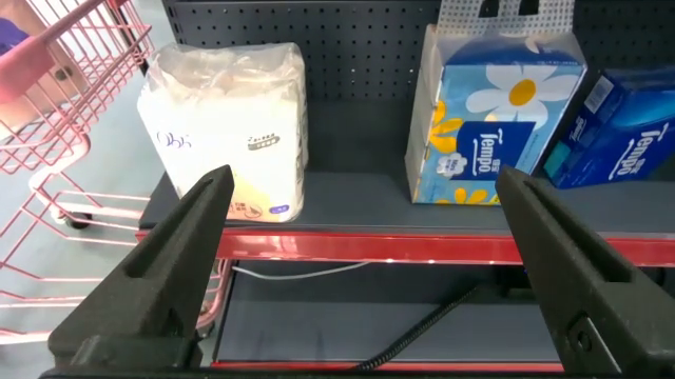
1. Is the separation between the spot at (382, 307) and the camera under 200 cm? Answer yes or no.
yes
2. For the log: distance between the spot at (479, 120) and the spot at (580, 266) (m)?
0.311 m
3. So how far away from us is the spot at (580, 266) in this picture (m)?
0.082 m
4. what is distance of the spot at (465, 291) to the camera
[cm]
83.2 cm
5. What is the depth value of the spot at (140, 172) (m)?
1.191 m
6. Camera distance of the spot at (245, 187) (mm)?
401 mm
